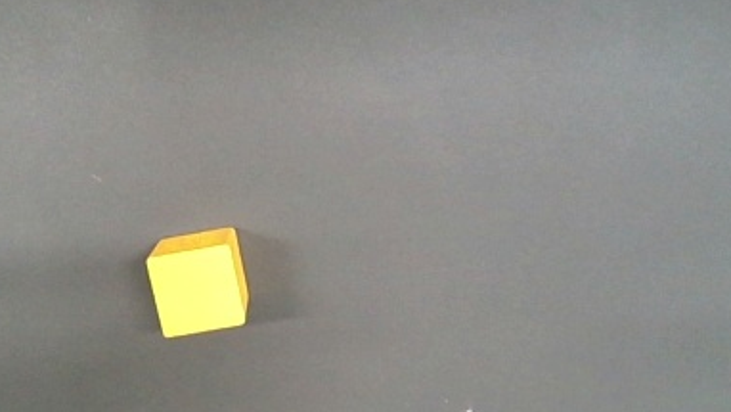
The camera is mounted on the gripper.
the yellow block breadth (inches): 2.1
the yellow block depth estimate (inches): 16.9
